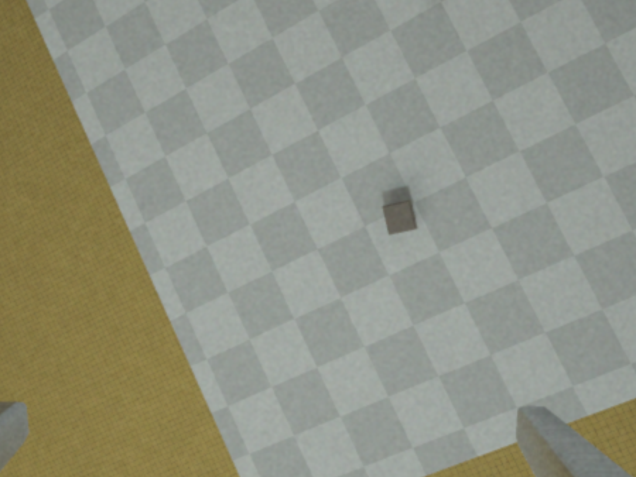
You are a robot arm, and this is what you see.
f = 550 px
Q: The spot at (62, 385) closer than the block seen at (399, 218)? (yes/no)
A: No
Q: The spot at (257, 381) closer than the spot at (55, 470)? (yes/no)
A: Yes
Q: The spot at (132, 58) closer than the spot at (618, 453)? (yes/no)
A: Yes
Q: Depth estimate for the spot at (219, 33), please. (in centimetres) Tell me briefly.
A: The camera is separated from the spot at (219, 33) by 42.4cm.
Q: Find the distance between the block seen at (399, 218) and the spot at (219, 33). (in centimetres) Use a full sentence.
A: As the crow flies, the block seen at (399, 218) to the spot at (219, 33) is 20.2cm.
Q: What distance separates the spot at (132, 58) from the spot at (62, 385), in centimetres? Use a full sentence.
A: Measured in 3D, the distance from the spot at (132, 58) to the spot at (62, 385) is 122.1cm.
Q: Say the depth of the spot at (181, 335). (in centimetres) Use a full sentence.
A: The picture puts the spot at (181, 335) at a depth of 44.9cm.
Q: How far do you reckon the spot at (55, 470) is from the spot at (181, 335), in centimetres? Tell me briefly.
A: Straight-line distance, the spot at (55, 470) to the spot at (181, 335): 125.6cm.
